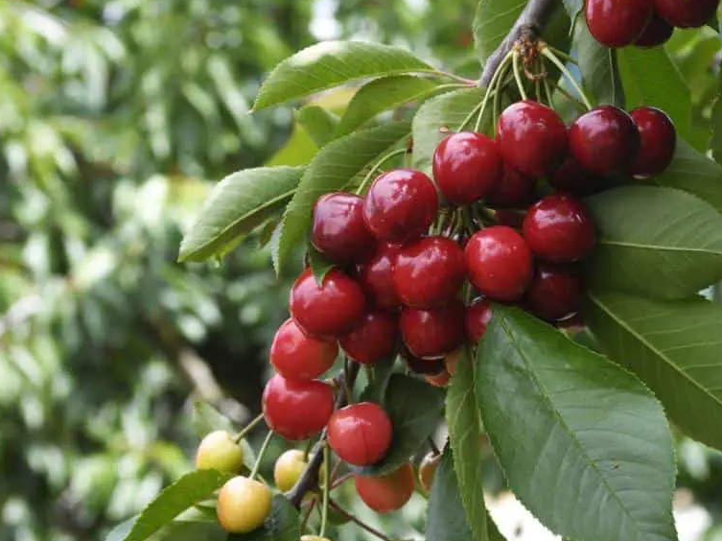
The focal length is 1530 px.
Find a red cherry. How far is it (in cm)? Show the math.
Location: (401, 204)
Opposite edges: (371, 232), (430, 179)
Size in pixels = √((430 − 371)² + (232 − 179)²) = 79 px
Real size ≈ 2.4 cm
Depth = focal length × real size / size in pixels = 1530 × 2.4 / 79 = 46.5 cm
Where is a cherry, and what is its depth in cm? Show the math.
Location: (531, 138)
Opposite edges: (515, 103), (547, 173)
Size in pixels = √((547 − 515)² + (173 − 103)²) = 77 px
Real size ≈ 2.3 cm
Depth = focal length × real size / size in pixels = 1530 × 2.3 / 77 = 45.7 cm
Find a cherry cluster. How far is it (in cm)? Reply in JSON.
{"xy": [650, 6], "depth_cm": 49.7}
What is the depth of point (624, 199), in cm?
47.9
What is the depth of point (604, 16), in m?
0.491
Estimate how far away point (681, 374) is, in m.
0.468
